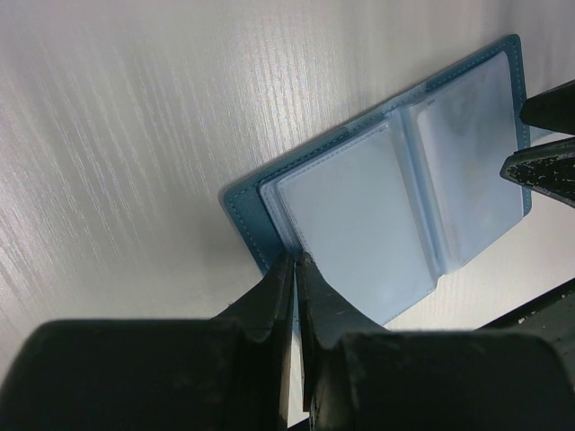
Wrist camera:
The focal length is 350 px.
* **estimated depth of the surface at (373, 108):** 15 cm
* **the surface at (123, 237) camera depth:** 12 cm
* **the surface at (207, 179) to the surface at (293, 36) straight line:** 6 cm
